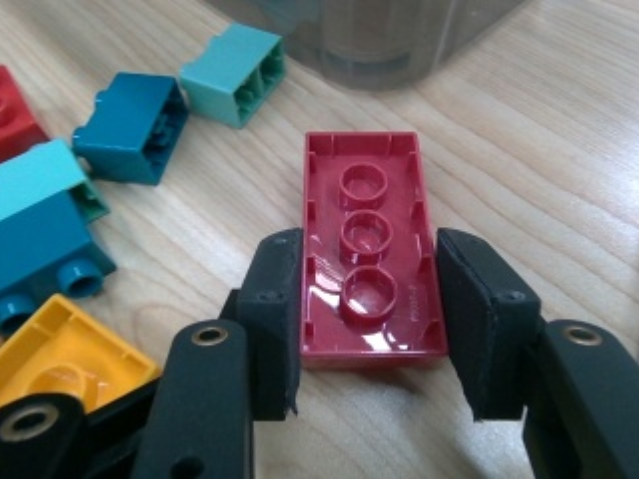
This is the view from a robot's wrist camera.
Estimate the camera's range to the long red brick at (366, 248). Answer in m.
0.097m
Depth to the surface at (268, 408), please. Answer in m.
0.074m
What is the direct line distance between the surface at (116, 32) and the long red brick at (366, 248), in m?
0.146m
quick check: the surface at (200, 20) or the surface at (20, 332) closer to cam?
The surface at (20, 332)
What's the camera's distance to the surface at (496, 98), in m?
0.149m
